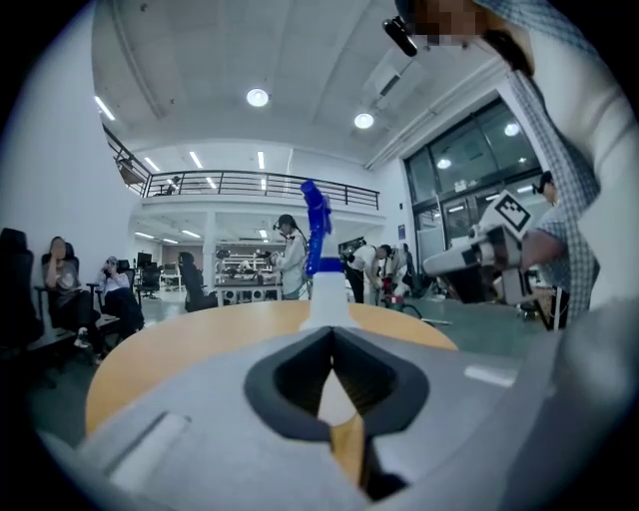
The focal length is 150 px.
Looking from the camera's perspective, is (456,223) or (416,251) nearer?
(456,223)

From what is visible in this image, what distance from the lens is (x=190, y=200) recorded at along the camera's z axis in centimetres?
254.3

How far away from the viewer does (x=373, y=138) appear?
3.81m

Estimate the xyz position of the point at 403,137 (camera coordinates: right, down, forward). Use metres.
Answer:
(2.093, -2.999, 3.000)

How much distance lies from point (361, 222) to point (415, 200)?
1543 millimetres

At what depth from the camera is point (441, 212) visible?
8.635 ft

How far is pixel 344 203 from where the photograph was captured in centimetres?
407.5

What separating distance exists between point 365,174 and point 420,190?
1.91m

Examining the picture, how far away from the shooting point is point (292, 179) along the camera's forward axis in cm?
391.7

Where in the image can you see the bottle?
(322,288)

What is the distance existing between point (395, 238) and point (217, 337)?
4184mm

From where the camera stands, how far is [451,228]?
2502mm

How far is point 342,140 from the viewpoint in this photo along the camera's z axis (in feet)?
12.65

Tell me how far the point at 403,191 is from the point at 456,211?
144.3 cm

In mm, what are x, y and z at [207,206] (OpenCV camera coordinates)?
(-2509, -1053, 2748)

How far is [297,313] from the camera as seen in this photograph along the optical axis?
0.61 meters

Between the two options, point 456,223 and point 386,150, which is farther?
point 386,150
